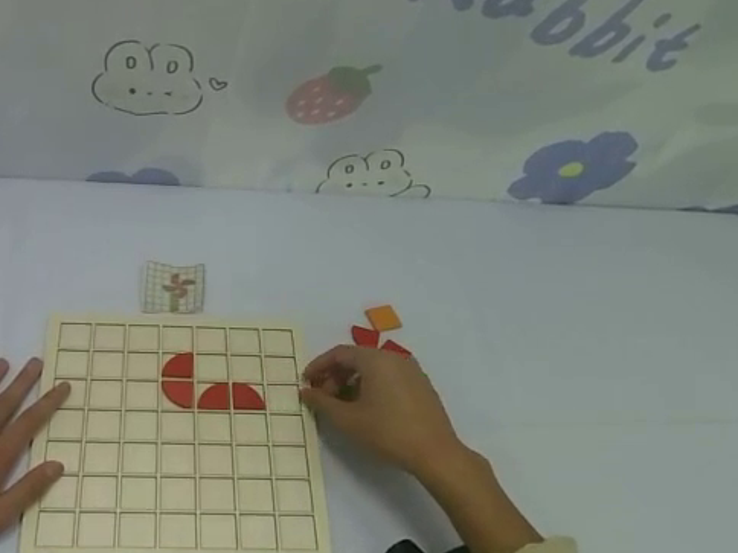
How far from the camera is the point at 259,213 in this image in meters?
0.710

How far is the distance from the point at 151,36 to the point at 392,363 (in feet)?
1.099

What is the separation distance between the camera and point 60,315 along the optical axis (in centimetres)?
56.7

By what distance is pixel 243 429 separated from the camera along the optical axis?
552mm

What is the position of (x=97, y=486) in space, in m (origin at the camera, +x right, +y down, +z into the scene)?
(-0.195, 0.173, 0.488)

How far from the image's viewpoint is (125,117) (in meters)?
0.600

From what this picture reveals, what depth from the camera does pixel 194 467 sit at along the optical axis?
1.716ft

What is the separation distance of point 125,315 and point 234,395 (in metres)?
0.124

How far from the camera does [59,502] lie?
47.0 centimetres

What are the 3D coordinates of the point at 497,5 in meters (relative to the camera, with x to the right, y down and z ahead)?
(0.091, -0.224, 0.568)

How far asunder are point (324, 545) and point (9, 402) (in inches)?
10.37

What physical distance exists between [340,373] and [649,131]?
39.2 cm

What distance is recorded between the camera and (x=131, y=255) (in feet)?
2.048

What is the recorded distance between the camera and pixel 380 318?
665mm

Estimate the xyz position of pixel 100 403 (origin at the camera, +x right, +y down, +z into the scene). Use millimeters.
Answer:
(-208, 113, 528)

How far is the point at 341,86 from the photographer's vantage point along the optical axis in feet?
2.020

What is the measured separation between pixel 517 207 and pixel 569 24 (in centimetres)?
25.6

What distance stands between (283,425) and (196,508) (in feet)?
0.331
